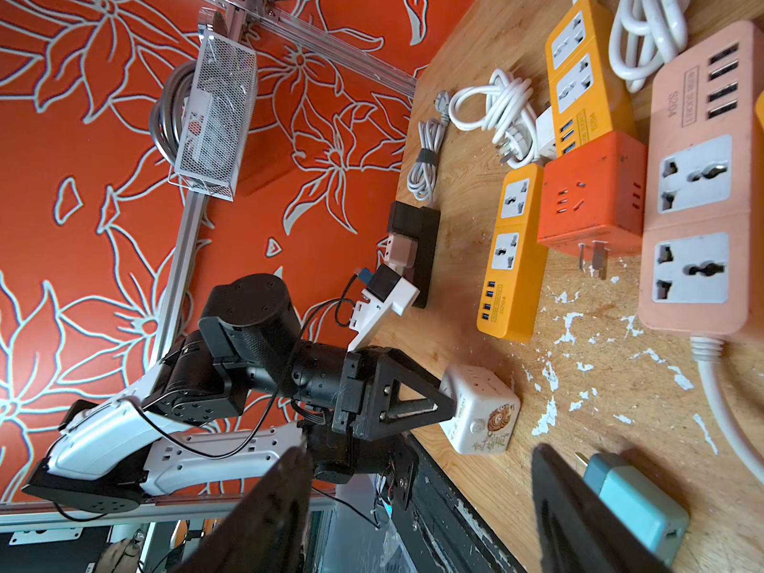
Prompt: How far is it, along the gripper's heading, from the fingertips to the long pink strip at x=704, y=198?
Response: 106 millimeters

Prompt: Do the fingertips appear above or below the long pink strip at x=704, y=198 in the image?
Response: below

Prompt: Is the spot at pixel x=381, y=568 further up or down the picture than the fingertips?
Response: down

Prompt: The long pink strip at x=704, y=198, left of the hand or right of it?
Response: right

